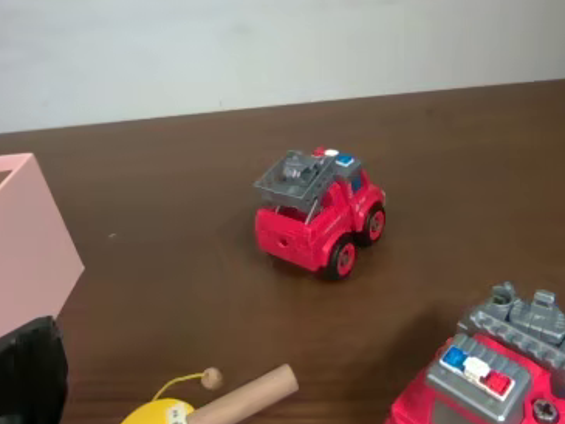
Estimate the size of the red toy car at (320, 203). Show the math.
Physical size ≈ 8.1 cm
Edges: (296, 263), (342, 153)
Apparent size = √((342 − 296)² + (263 − 153)²) = 119 px
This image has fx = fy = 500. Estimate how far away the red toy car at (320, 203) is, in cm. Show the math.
Depth = focal length × physical size ÷ apparent size = 500 × 8.1 ÷ 119 = 34.0 cm
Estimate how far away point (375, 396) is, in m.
0.264
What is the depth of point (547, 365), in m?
0.202
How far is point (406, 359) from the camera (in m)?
0.282
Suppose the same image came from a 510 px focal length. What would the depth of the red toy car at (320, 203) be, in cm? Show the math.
Depth = focal length × physical size ÷ apparent size = 510 × 8.1 ÷ 119 = 34.7 cm
